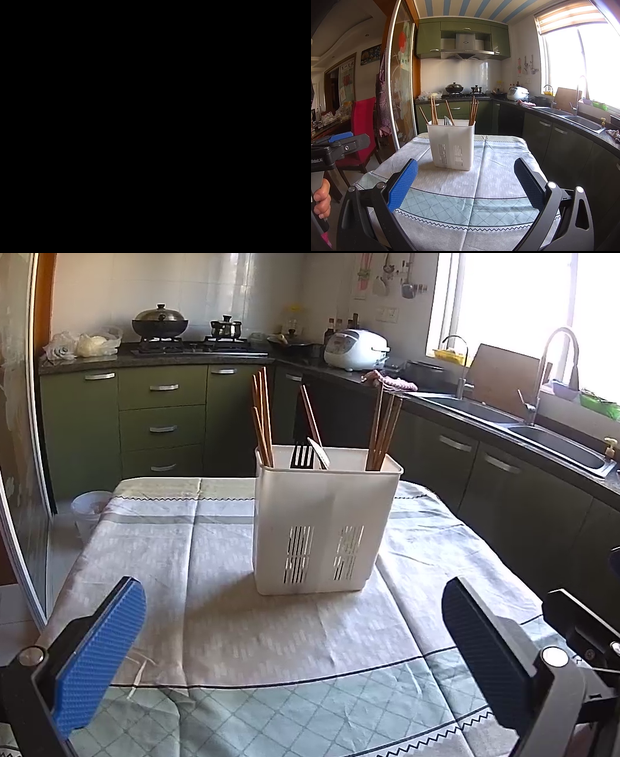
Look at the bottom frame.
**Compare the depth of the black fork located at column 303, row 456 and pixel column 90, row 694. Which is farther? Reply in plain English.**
From the camera's viewpoint, the farther of the black fork located at column 303, row 456 and pixel column 90, row 694 is the black fork located at column 303, row 456.

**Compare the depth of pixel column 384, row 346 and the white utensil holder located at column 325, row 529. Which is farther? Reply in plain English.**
From the camera's viewpoint, the farther of pixel column 384, row 346 and the white utensil holder located at column 325, row 529 is pixel column 384, row 346.

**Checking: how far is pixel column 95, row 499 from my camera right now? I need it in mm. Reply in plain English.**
From the viewpoint of this photo, pixel column 95, row 499 is 1486 mm away.

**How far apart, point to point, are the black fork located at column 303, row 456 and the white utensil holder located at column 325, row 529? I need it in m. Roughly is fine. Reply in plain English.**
The distance of the black fork located at column 303, row 456 from the white utensil holder located at column 325, row 529 is about 0.08 m.

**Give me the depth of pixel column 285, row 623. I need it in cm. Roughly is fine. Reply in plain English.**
The depth of pixel column 285, row 623 is 36 cm.

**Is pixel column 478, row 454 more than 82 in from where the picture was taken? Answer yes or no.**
No.

